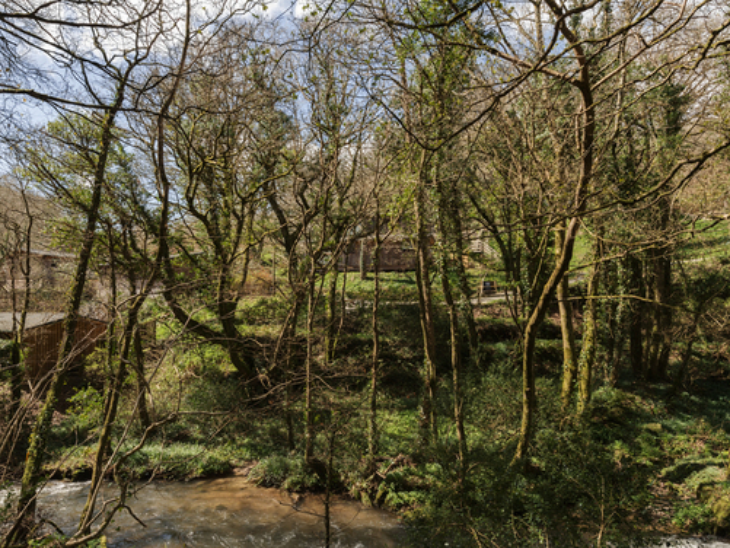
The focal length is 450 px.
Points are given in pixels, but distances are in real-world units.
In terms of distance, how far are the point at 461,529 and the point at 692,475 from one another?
647 centimetres

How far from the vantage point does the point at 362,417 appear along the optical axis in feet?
34.0

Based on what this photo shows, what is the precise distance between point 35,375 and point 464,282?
1380cm

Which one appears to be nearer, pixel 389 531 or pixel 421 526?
pixel 421 526

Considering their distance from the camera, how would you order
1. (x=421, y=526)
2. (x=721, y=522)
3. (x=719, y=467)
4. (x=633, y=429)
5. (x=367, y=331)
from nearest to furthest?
(x=421, y=526) → (x=721, y=522) → (x=719, y=467) → (x=633, y=429) → (x=367, y=331)

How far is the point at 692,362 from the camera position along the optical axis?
1498 centimetres

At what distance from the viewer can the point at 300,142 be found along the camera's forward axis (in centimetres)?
1091

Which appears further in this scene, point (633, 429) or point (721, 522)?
point (633, 429)

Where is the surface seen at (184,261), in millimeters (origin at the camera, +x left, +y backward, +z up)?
(4394, -10674, 295)

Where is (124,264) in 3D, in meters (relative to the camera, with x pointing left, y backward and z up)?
(3.51, -6.37, 0.14)

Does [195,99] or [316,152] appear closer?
[195,99]

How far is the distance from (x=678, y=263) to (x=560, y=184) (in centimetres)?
1159

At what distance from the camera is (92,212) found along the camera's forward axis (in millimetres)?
5690

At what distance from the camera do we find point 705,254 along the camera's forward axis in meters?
15.8

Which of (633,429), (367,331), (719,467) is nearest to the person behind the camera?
(719,467)

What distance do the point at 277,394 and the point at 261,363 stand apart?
10.5 feet

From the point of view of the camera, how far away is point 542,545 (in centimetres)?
528

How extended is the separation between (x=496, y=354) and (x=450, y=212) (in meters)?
6.77

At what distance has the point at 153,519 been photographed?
860 cm

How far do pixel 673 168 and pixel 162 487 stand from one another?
1115cm

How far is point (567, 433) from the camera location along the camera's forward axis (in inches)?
305

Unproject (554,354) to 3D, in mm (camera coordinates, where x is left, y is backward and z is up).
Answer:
(-6365, -15726, -2759)

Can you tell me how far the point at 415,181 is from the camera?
694 cm
